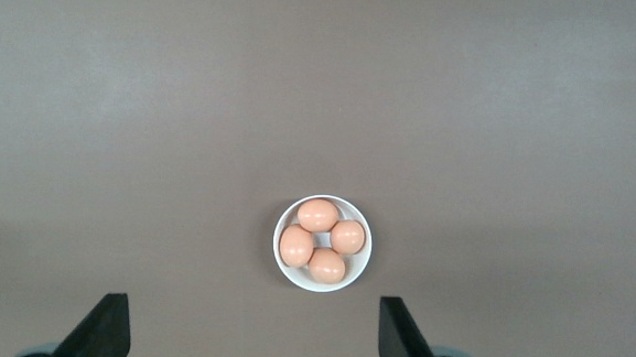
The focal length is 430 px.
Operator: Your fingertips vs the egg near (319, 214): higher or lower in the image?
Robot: lower
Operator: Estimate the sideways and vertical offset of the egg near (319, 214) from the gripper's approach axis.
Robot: right by 5.5 cm and down by 5.9 cm
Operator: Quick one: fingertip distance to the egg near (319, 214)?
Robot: 36.0 cm
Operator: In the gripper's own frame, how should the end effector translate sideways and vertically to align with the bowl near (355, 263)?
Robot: right by 10.1 cm and down by 12.3 cm
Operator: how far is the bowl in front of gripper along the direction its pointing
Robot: 35.3 cm
